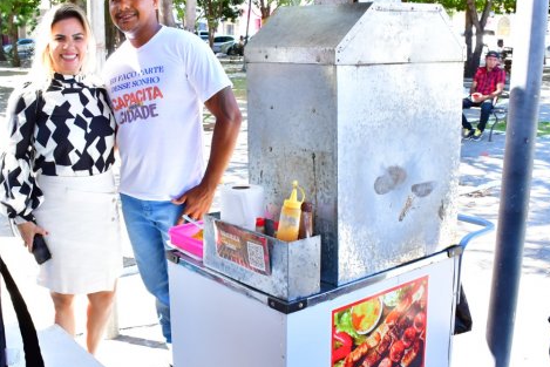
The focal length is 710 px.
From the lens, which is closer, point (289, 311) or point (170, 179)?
point (289, 311)

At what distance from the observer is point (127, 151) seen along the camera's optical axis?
10.1ft

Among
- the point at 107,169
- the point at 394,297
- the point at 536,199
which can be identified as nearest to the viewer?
the point at 394,297

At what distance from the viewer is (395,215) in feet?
7.98

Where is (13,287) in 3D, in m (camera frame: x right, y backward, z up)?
(-0.78, -2.07, -0.31)

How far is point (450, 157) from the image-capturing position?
262cm

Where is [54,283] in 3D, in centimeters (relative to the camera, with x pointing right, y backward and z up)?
(-99, -311, -45)

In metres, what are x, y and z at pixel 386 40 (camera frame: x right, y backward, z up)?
(0.35, -2.27, 0.46)

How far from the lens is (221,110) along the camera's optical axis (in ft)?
9.96

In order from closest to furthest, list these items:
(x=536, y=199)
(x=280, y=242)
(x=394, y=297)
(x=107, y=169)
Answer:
(x=280, y=242), (x=394, y=297), (x=107, y=169), (x=536, y=199)

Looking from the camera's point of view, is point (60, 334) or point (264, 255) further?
point (60, 334)

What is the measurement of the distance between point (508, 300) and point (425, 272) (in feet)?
2.66

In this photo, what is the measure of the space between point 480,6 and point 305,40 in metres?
24.8

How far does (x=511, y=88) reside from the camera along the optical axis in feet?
9.96

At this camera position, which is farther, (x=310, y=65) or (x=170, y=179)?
(x=170, y=179)

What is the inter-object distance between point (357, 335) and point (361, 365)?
0.11 m

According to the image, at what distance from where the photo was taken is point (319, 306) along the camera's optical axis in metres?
2.21

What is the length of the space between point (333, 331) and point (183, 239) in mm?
674

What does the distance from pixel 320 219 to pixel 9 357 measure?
113 cm

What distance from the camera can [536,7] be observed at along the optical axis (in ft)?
9.70

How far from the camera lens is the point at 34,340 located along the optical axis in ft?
6.85

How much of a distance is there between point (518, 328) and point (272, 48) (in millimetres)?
2962

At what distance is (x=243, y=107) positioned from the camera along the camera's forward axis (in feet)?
56.7
